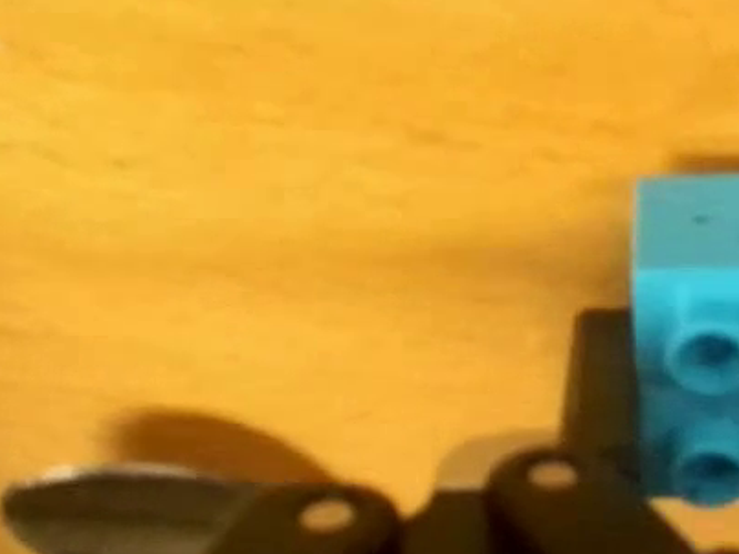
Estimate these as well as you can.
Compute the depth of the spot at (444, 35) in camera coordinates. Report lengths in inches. 5.8 inches
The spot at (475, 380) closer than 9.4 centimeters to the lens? No
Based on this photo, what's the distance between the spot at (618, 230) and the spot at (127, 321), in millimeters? 63 millimeters
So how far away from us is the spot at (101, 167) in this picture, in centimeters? 16.7 centimeters
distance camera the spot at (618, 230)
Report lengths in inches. 6.0 inches
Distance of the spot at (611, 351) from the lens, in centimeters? 14.7 centimeters
